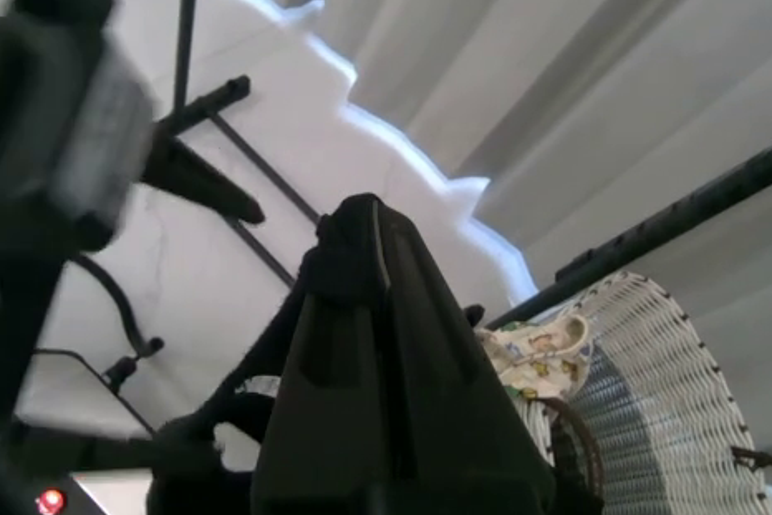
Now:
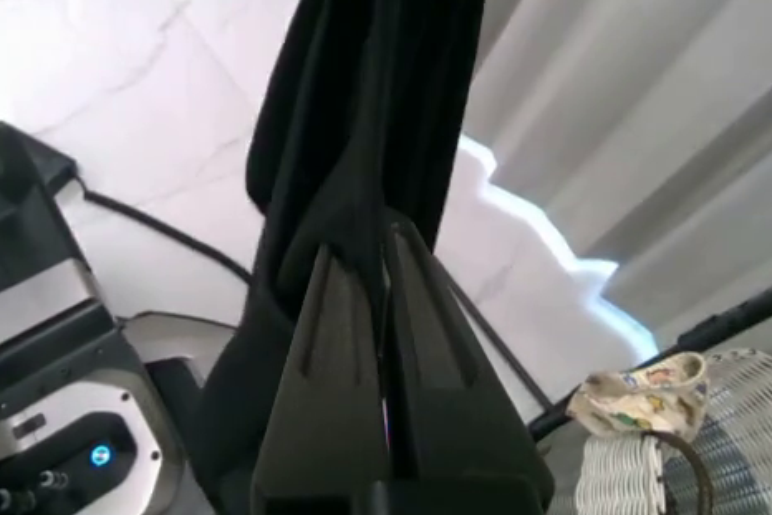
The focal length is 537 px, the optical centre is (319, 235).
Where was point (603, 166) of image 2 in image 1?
[466, 77]
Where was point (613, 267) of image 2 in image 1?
[484, 184]
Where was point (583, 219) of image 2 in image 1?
[451, 135]
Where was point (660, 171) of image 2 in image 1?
[522, 79]
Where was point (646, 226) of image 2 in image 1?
[513, 137]
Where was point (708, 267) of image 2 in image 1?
[574, 175]
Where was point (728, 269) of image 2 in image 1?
[592, 175]
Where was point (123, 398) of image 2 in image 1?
out of view
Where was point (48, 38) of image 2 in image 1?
out of view
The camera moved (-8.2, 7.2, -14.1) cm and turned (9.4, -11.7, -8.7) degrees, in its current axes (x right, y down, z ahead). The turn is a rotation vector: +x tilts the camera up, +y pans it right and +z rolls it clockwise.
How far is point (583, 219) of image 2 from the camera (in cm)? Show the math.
Same point in image 1: (451, 135)
Lens distortion: small
Corrected for the turn = (451, 135) rotated by (-9.4, 11.7, 8.7) degrees = (580, 251)
Disparity in y = 251 - 219 = 32 px
Pixels from centre = 251 - 235 = 16 px
Depth = (focal length * move down - pixels from centre * move ahead) / disparity = (537 * 7.2 - 16 * (-14.1)) / 32 = (3866.4 - (-225.6)) / 32 = 4092 / 32 = 127.9 cm
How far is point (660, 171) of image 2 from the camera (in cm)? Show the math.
Same point in image 1: (522, 79)
Lens distortion: small
Corrected for the turn = (522, 79) rotated by (-9.4, 11.7, 8.7) degrees = (668, 203)
Disparity in y = 203 - 171 = 32 px
Pixels from centre = 203 - 235 = -32 px
Depth = (focal length * move down - pixels from centre * move ahead) / disparity = (537 * 7.2 - (-32) * (-14.1)) / 32 = (3866.4 - 451.2) / 32 = 3415.2 / 32 = 106.7 cm
